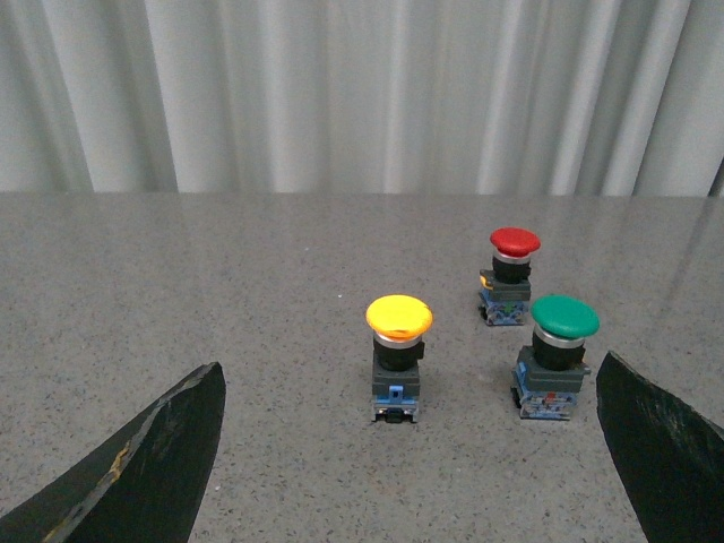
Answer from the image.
The direct distance between point (x=232, y=67) and the yellow button at (x=398, y=354) works out to 20.5 inches.
With the yellow button at (x=398, y=354) set to zero depth, point (x=69, y=380) sits at 2.1 inches.
The Euclidean distance from point (x=410, y=419) to point (x=514, y=152) measures 19.5 inches.
Going straight from point (x=663, y=129) to point (x=67, y=123) covers 33.5 inches.
From where the picture was taken, point (x=67, y=123) is about 25.4 inches away.
